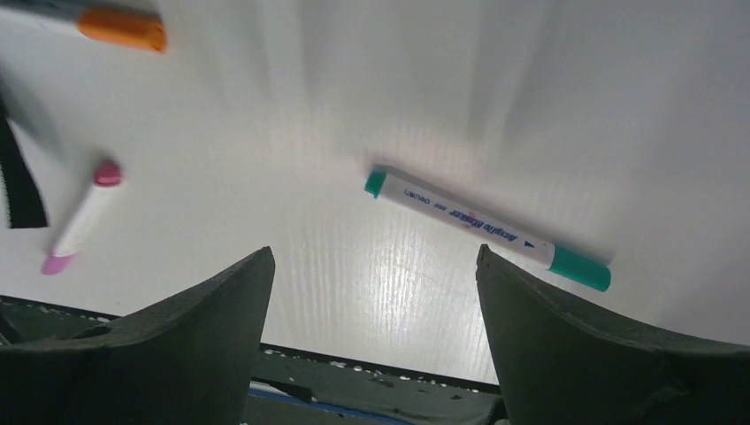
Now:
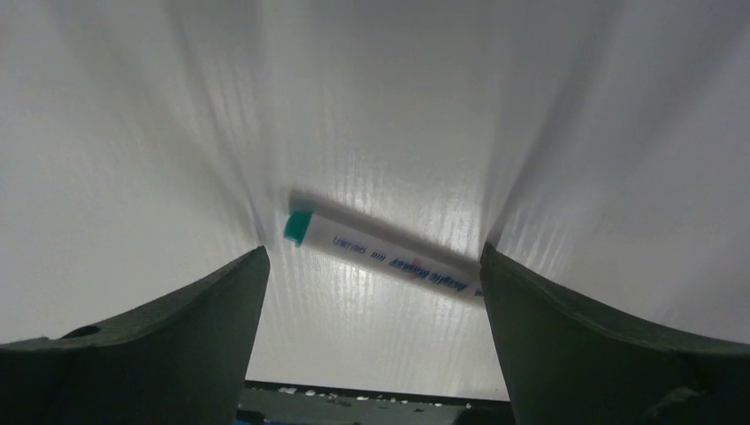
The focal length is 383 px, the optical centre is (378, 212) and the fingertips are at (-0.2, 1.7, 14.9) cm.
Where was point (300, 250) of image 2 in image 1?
[375, 200]
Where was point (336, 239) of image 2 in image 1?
[406, 191]
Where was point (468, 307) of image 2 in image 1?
[517, 258]
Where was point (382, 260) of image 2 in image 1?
[444, 210]
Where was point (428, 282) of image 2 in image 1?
[482, 231]
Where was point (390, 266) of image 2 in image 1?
[450, 215]
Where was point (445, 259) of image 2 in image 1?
[495, 215]
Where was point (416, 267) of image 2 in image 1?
[471, 218]
